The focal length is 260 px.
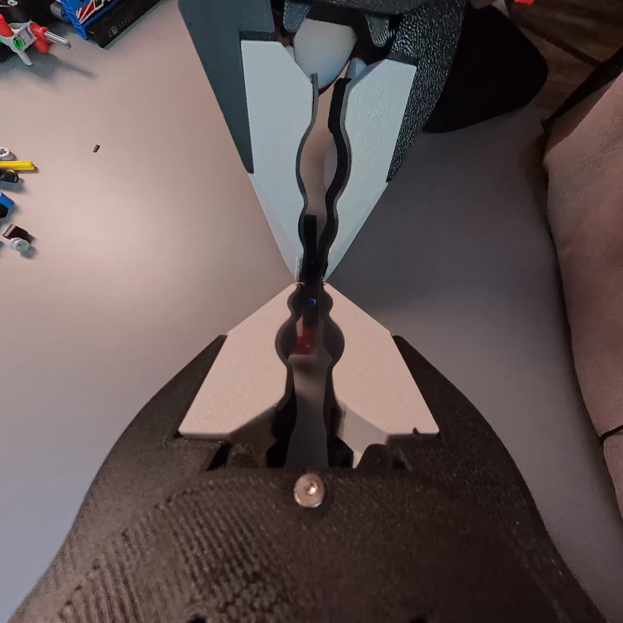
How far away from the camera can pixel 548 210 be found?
212 mm

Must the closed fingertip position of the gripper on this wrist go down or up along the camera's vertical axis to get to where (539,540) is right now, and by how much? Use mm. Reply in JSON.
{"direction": "down", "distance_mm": 56}

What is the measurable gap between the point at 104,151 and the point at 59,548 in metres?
0.225

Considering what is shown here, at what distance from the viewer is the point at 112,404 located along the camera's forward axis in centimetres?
13.7

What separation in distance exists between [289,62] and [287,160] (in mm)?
30

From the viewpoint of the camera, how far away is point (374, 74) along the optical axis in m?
0.098

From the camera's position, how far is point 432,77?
0.332 feet

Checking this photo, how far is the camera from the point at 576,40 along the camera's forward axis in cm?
166.9

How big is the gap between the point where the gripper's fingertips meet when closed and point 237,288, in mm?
48

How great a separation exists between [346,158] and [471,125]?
20.6cm

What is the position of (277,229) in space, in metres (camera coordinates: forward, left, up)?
(0.131, 0.017, 0.041)

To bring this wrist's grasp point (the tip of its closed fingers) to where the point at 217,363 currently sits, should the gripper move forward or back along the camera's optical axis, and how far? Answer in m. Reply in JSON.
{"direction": "back", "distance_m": 0.069}

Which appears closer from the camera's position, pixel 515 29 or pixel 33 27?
pixel 33 27

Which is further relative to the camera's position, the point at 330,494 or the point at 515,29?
the point at 515,29

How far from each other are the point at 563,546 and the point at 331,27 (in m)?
0.284

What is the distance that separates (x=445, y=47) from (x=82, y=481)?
24.2cm

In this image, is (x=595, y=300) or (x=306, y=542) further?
(x=595, y=300)

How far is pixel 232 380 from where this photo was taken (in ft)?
0.255

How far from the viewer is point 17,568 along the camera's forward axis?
0.114 metres

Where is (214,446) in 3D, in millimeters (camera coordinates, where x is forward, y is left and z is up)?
(61, 23, -32)

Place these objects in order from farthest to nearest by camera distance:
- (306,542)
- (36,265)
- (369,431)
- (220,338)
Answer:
(36,265)
(220,338)
(369,431)
(306,542)

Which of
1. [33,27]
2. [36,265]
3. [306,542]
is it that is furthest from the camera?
[33,27]

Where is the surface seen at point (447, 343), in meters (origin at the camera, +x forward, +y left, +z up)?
(0.176, -0.091, -0.022)

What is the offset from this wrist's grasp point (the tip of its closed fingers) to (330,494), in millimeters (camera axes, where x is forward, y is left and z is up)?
(-103, -4, -49)

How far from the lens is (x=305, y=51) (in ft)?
0.336

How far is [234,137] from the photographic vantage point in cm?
10.2

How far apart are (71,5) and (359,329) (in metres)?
0.297
